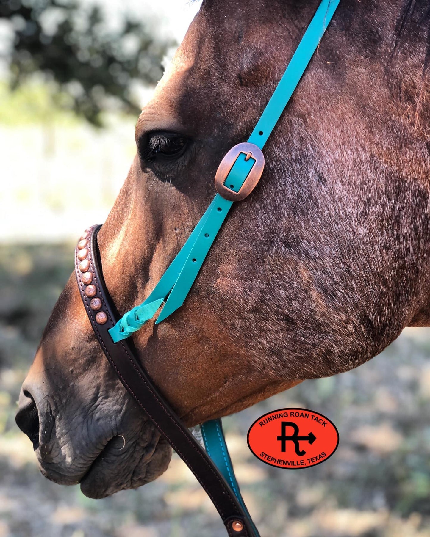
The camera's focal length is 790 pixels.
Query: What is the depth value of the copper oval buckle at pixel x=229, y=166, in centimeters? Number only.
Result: 65.2
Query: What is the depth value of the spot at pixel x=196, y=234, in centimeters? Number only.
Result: 67.1
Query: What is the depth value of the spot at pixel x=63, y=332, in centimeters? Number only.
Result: 74.4
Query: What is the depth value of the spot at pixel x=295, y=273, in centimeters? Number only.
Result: 66.2
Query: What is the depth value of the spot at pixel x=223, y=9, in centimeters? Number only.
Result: 67.8
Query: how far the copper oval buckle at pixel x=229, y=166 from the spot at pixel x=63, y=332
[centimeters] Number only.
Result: 23.1
